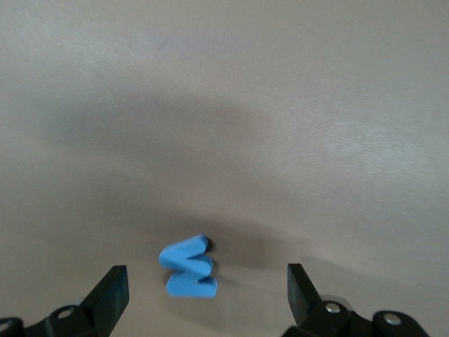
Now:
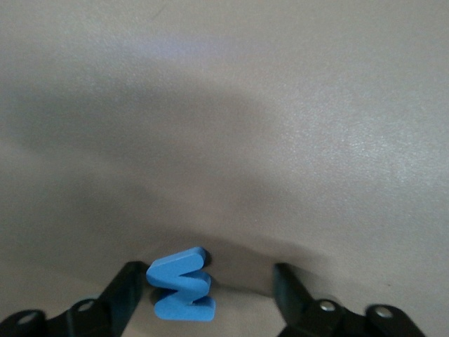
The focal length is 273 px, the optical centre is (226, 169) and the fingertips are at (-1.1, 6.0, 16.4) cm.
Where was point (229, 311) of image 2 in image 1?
[229, 288]
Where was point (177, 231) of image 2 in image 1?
[184, 222]
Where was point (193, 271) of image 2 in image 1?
[197, 255]
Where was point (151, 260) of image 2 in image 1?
[162, 247]
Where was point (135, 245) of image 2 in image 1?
[147, 232]
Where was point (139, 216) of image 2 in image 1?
[151, 209]
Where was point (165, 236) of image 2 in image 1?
[175, 225]
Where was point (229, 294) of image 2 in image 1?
[228, 274]
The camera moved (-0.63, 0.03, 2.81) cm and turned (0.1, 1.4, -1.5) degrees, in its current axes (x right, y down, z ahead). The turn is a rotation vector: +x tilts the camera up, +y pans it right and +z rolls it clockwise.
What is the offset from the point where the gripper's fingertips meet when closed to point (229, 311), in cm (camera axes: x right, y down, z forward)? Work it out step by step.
Same point in image 1: (229, 288)
Lens distortion: small
With the camera's turn undone = (229, 288) rotated by (-0.1, -1.4, 1.5) degrees = (219, 289)
Shift in y = 289 - 311 = -22 px
Pixels from centre = 289 - 169 = 120 px
Depth = (focal length · move down - pixels from centre · move ahead) / shift = (273 · 0.03 - 120 · 2.81) / (-22) = (8.19 - 337.2) / (-22) = -329.01 / (-22) = 15.0 cm
Right of the camera = (x - centre x) · depth / focal length = (229 - 226) · 15.0 / 273 = 0.2 cm
Down from the camera = (y - centre y) · depth / focal length = (311 - 169) · 15.0 / 273 = 7.8 cm
From the fingertips = (right, down, depth) - fingertips = (0.2, 7.8, 15.0) - (-1.1, 6.0, 16.4) = (1.3, 1.8, -1.4) cm
If I closed now, would that point be between the fingertips? maybe
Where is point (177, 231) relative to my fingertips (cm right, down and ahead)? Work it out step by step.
Same point in image 1: (184, 222)
Lens distortion: small
With the camera's turn undone = (184, 222) rotated by (-0.1, -1.4, 1.5) degrees = (176, 222)
Shift in y = 222 - 231 = -9 px, too small to triangulate
Estimated depth ≈ 14.4 cm
Right of the camera = (x - centre x) · depth / focal length = (177 - 226) · 14.4 / 273 = -2.6 cm
Down from the camera = (y - centre y) · depth / focal length = (231 - 169) · 14.4 / 273 = 3.3 cm
From the fingertips = (right, down, depth) - fingertips = (-2.6, 3.3, 14.4) - (-1.1, 6.0, 16.4) = (-1.5, -2.7, -2.0) cm
If I closed now, would that point be between the fingertips? no
